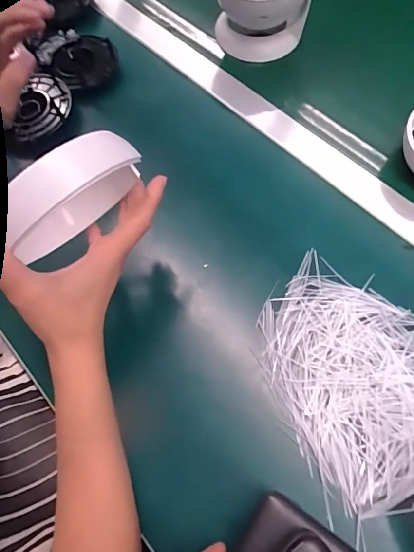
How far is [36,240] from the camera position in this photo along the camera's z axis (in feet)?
0.947

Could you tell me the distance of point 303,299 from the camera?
0.347 meters

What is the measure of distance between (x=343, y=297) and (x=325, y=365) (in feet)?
0.218

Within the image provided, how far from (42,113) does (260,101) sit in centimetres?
26.6

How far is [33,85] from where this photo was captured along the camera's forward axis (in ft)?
1.529

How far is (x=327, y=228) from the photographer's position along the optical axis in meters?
0.413

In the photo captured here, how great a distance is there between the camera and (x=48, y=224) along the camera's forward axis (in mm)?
284

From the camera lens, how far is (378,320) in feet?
1.092

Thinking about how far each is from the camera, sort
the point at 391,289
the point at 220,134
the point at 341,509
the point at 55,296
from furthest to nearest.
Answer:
the point at 220,134 > the point at 391,289 > the point at 341,509 > the point at 55,296

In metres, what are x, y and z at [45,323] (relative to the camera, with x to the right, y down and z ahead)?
(-0.098, 0.029, 0.226)

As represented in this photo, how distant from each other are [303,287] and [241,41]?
1.208 ft

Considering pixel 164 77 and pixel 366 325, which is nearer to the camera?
pixel 366 325

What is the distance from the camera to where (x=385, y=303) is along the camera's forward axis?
1.126 ft

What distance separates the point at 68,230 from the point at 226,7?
0.375 meters

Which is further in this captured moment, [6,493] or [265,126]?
[265,126]

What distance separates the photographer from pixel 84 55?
1.601 feet

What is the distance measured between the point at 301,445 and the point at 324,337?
0.297ft

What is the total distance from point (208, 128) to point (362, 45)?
220 millimetres

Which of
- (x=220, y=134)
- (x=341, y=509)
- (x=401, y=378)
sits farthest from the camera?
(x=220, y=134)

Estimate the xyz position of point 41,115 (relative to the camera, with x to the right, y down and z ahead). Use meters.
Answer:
(-0.197, -0.191, 0.444)

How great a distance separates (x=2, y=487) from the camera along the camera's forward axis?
12.06 inches

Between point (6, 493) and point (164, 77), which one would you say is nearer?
point (6, 493)

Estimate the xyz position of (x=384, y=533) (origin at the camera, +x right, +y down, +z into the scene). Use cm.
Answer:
(13.0, 18.9, 27.5)
